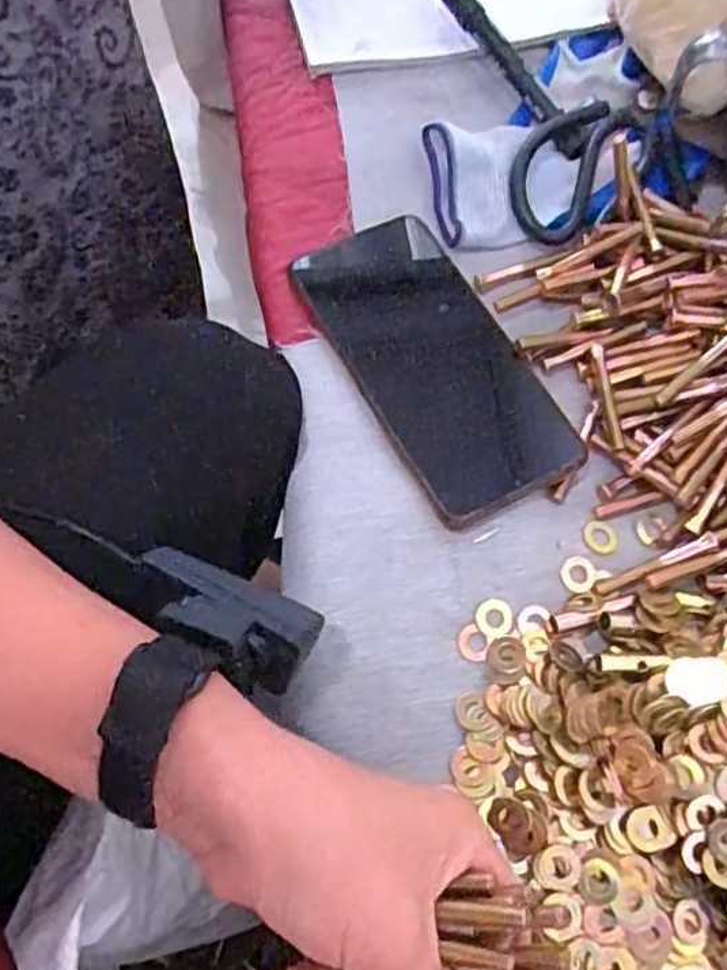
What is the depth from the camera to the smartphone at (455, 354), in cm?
38.5
